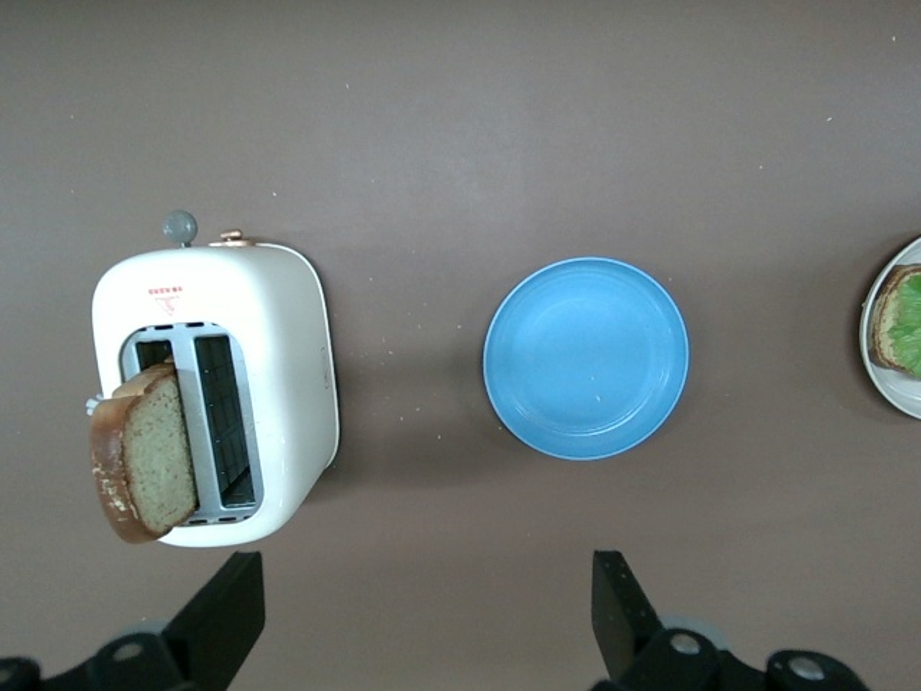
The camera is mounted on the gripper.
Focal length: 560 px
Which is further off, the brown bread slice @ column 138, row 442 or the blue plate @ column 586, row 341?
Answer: It would be the blue plate.
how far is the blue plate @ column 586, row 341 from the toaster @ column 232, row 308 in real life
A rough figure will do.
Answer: 33 cm
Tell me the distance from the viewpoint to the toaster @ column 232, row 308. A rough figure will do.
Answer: The depth is 39 cm.
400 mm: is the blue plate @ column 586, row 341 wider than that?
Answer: No.
